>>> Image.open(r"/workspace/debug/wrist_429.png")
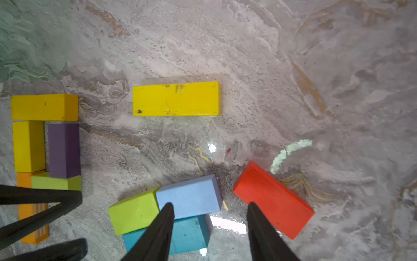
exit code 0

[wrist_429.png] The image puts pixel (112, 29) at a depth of 16.9 cm.
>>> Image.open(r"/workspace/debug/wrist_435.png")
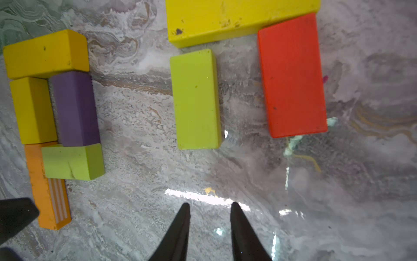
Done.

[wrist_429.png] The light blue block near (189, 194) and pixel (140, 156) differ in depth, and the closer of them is the light blue block near (189, 194).
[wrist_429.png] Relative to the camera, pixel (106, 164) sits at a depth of 17.6 cm.
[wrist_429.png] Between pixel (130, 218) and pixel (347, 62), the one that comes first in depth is pixel (347, 62).
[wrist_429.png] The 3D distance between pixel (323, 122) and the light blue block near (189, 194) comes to 13.3 cm.
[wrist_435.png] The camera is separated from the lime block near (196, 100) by 9.8 cm.
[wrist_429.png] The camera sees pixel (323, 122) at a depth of 12.6 cm.
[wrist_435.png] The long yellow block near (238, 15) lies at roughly 8.6 cm from the camera.
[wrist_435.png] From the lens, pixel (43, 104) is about 14.8 cm away.
